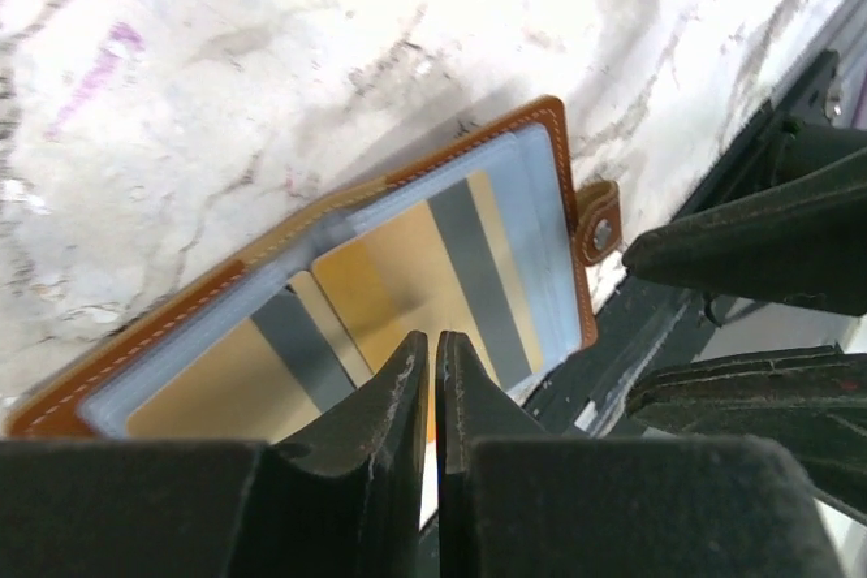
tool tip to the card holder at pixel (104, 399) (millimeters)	76
